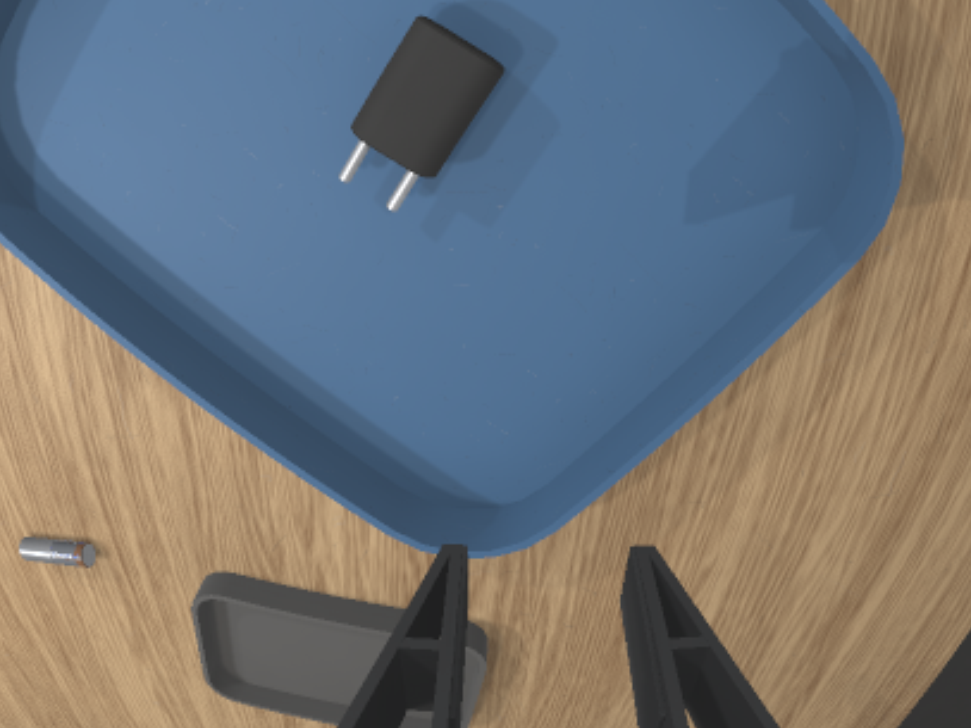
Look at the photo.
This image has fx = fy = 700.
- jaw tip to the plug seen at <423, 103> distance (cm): 14.4
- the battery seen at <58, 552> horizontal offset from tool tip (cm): 25.5 to the left
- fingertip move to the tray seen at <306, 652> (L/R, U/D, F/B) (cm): 11.8 to the left, 22.2 down, 13.9 forward
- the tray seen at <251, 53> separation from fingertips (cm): 19.3
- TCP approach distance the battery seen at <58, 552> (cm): 13.1
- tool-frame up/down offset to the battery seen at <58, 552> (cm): 15.6 down
